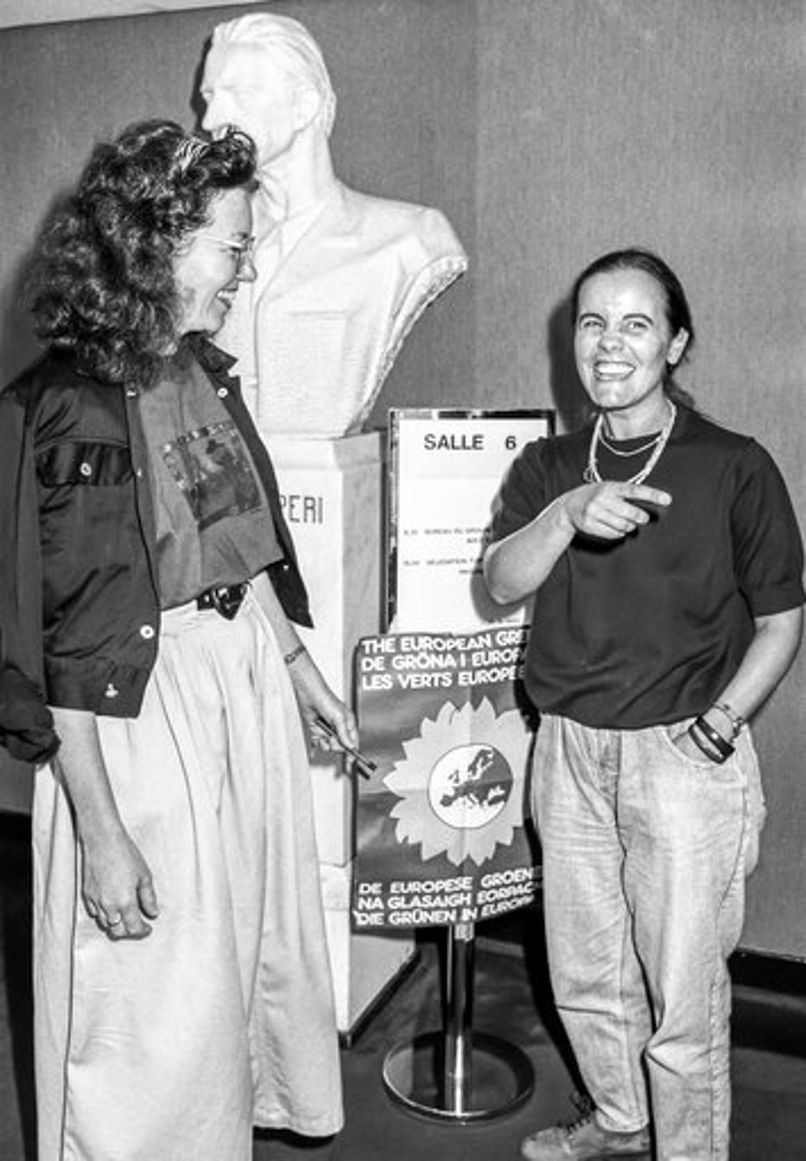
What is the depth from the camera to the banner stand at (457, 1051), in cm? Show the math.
Opposite edges: (458, 923), (458, 1123)
Real size across the view ≈ 39.2 cm
Size in the image = 1123 - 923 = 200 px
Focal length ≈ 1240 px
Distance from the camera = focal length * real size / size in the image = 1240 * 39.2 / 200 = 243.0 cm
